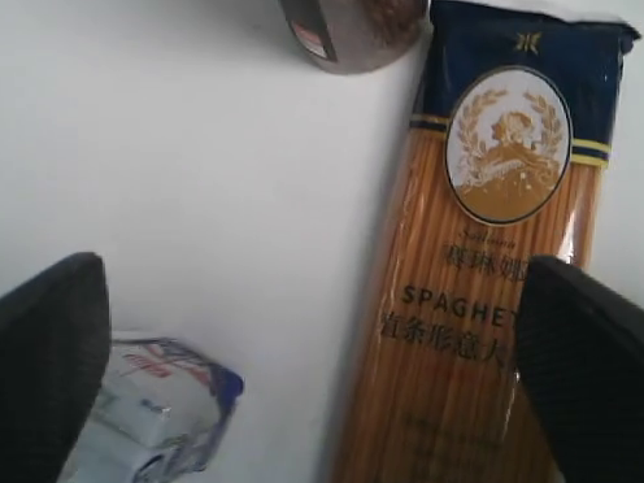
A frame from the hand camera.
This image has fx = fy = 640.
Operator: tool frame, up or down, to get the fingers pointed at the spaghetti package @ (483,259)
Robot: Down.
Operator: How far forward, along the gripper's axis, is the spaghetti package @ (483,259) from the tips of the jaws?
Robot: Roughly 0.132 metres.
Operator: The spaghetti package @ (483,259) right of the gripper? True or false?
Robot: True
